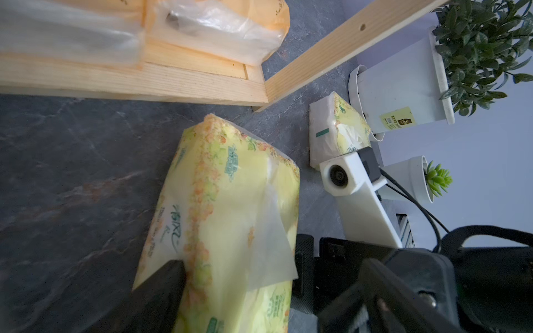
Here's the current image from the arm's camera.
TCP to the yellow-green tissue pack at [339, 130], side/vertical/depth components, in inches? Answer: Roughly 4 inches to the right, 1 inch up and 6 inches forward.
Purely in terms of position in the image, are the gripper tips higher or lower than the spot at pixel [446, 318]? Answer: The gripper tips are higher in the image.
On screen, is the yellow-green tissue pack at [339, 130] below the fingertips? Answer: No.
